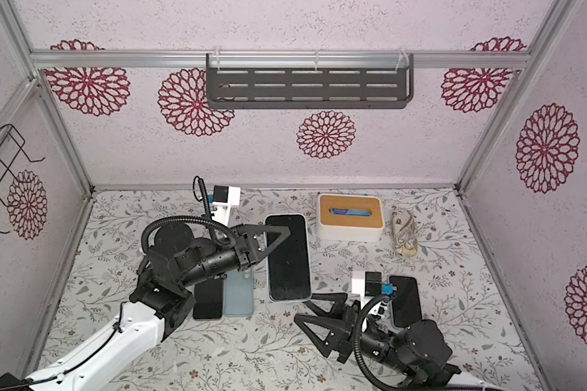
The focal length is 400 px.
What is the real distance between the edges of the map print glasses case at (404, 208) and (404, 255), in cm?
14.7
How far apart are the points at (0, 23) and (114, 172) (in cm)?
48.2
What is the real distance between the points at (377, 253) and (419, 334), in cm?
51.9
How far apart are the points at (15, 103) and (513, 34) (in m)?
1.152
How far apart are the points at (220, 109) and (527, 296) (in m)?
0.935
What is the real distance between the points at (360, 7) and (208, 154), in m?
0.561
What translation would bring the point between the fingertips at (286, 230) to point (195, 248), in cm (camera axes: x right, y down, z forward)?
-14.0, 2.5, -9.7
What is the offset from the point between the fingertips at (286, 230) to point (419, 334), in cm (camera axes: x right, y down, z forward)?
18.7, 15.2, -9.9
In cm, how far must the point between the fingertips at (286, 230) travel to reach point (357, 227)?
44.1
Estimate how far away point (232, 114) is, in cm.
109.2
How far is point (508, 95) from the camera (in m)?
1.025
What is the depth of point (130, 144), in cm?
115.0
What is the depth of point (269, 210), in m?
1.180
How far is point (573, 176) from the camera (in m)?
0.865
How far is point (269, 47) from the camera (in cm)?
93.7
